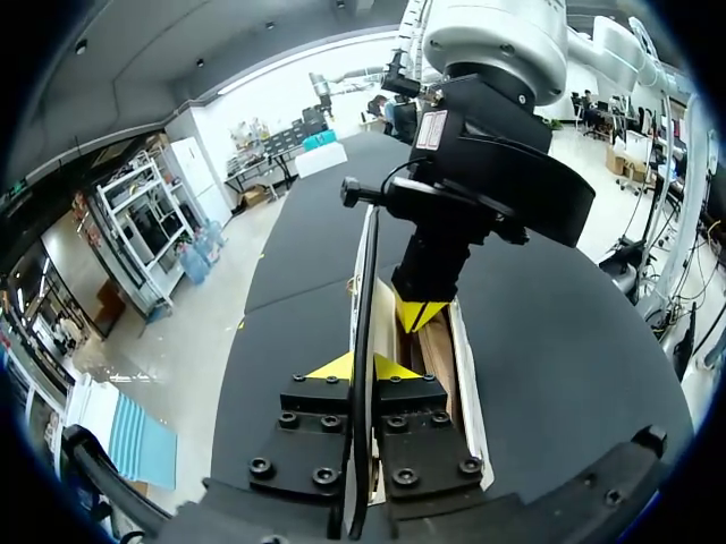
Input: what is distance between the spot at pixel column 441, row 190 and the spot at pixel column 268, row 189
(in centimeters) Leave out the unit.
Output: 547.1
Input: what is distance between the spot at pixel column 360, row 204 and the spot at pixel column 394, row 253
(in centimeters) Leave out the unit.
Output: 31.8
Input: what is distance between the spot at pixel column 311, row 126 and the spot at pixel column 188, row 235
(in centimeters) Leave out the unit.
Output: 315.7
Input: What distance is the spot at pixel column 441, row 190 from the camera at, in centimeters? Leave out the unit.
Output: 13.0
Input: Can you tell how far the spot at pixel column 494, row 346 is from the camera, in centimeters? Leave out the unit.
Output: 27.4
